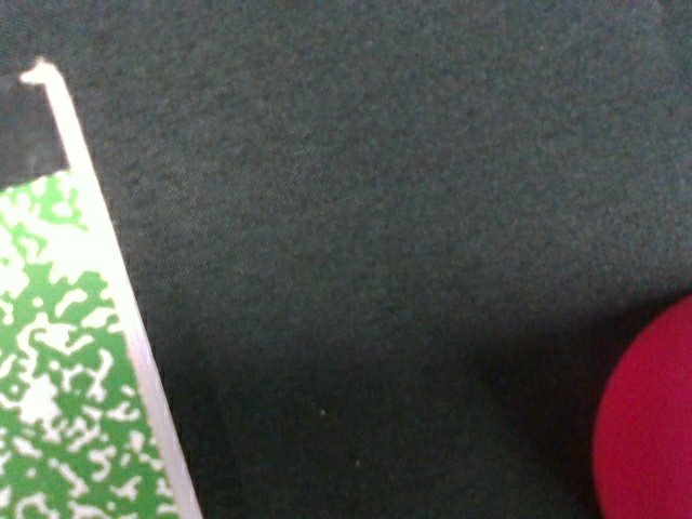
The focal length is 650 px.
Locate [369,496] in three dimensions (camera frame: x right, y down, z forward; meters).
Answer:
(0.004, 0.040, 0.113)

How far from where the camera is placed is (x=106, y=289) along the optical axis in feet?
0.34

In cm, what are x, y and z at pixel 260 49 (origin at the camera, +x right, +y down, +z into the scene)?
(-1.5, -3.6, 11.3)

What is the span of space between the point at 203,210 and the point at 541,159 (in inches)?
2.30

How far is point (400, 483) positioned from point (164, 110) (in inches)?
2.98

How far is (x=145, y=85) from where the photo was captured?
11.4cm

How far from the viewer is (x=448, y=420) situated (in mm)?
113

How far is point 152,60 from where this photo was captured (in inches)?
4.47

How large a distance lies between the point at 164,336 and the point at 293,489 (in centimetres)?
3.4

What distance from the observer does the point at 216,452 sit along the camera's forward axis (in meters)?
0.11

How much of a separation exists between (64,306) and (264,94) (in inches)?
1.88

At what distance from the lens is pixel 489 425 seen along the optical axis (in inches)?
4.43

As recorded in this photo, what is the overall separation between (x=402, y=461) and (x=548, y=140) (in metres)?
0.06

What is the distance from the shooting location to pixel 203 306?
0.372 feet

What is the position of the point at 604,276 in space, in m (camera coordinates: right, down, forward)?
(0.044, 0.003, 0.112)

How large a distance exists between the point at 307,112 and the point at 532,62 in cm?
3.9

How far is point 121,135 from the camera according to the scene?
114 millimetres

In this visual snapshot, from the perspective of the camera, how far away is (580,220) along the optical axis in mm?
112
